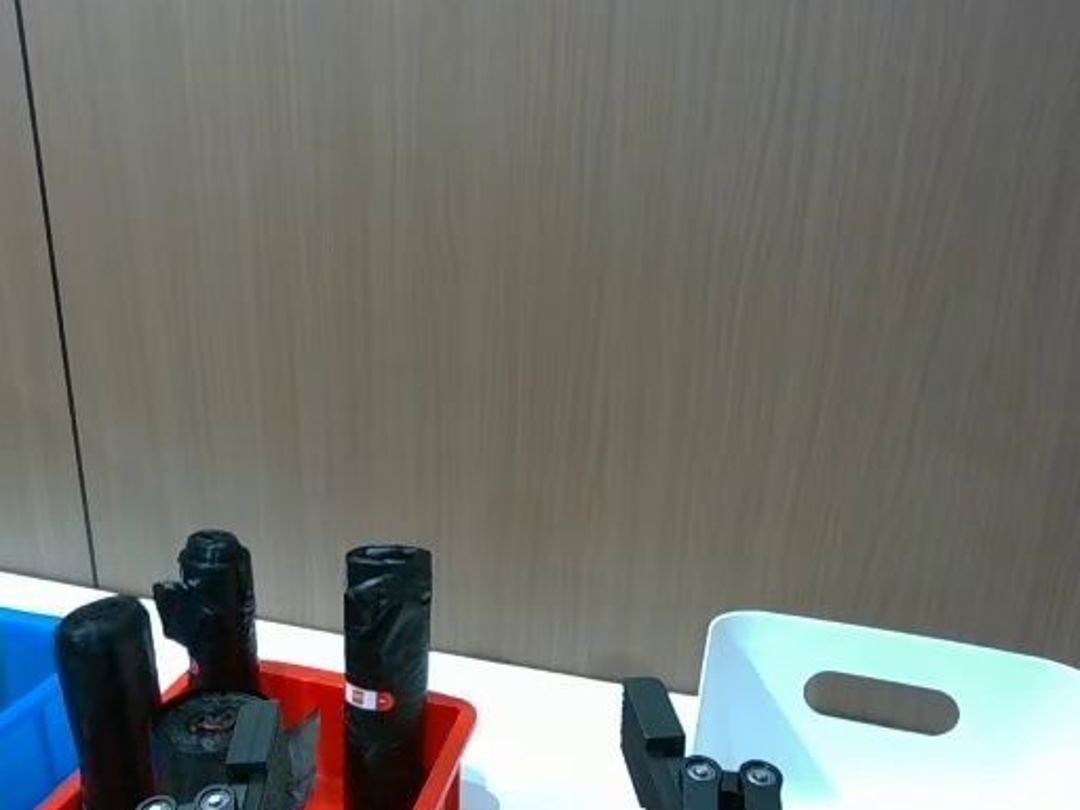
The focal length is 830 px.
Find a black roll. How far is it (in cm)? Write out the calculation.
Pixel: (389, 579)
Edges: (346, 698), (422, 698)
Size in pixels = 422 − 346 = 76 px
True size ≈ 4.0 cm
Distance = focal length × true size / size in pixels = 830 × 4.0 / 76 = 43.7 cm
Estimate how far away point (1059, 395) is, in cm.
47.3
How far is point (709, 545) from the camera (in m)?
0.565
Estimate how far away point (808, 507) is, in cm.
53.6
